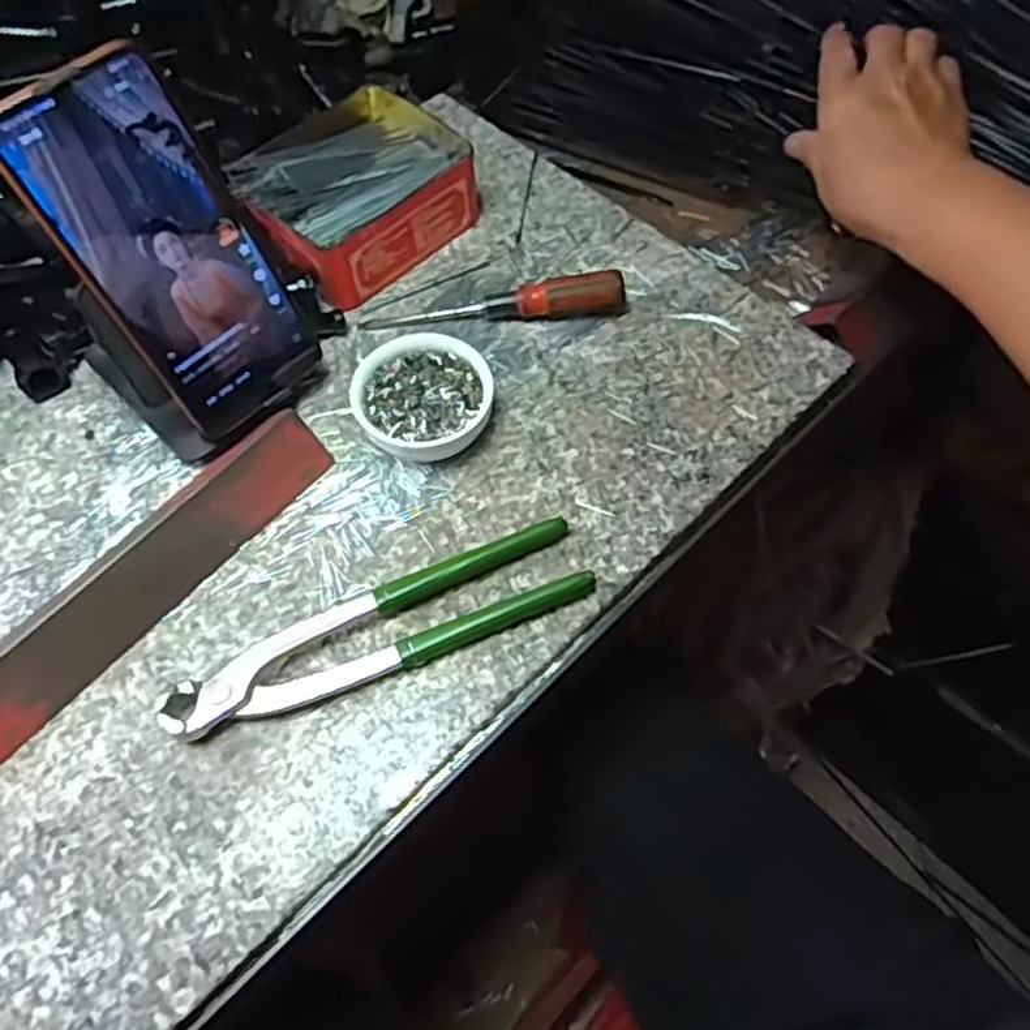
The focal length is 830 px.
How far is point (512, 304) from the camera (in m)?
0.47
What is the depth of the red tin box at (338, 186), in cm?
50.4
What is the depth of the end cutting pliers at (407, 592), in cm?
38.5
